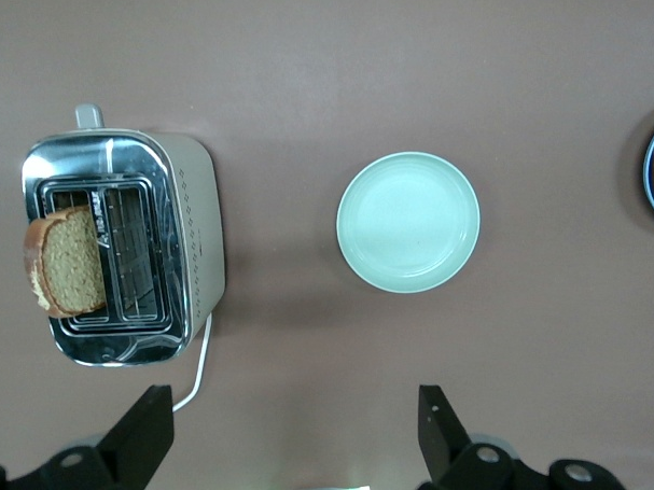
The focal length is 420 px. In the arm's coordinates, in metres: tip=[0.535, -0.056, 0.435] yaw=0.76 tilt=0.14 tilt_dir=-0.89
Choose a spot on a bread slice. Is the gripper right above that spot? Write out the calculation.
Bread slice: at (59, 245)
Going straight down, the gripper lands at: (319, 208)
Error right in the picture ≈ -0.244 m
Error up in the picture ≈ 0.003 m
Picture right, in the arm's axes = (cos(yaw), sin(yaw)) = (cos(0.76), sin(0.76)) = (0.725, 0.689)
Picture up, in the arm's axes = (-sin(yaw), cos(yaw)) = (-0.689, 0.725)
Move = error right × picture right + error up × picture up = -0.244 × (0.725, 0.689) + 0.003 × (-0.689, 0.725) = (-0.179, -0.166) m
Target = tip + move = (0.535, -0.056) + (-0.179, -0.166) = (0.356, -0.222) m
Distance to move = √((-0.179)² + (-0.166)²) = 0.244 m
Lined up (within 0.02 m)? 0.244 ≥ 0.02, so no
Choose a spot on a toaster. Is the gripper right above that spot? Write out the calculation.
Toaster: at (145, 185)
Going straight down, the gripper lands at: (319, 208)
Error right in the picture ≈ -0.167 m
Error up in the picture ≈ 0.055 m
Picture right, in the arm's axes = (cos(yaw), sin(yaw)) = (cos(0.76), sin(0.76)) = (0.725, 0.689)
Picture up, in the arm's axes = (-sin(yaw), cos(yaw)) = (-0.689, 0.725)
Move = error right × picture right + error up × picture up = -0.167 × (0.725, 0.689) + 0.055 × (-0.689, 0.725) = (-0.159, -0.075) m
Target = tip + move = (0.535, -0.056) + (-0.159, -0.075) = (0.376, -0.131) m
Distance to move = √((-0.159)² + (-0.075)²) = 0.176 m
Lined up (within 0.02 m)? 0.176 ≥ 0.02, so no
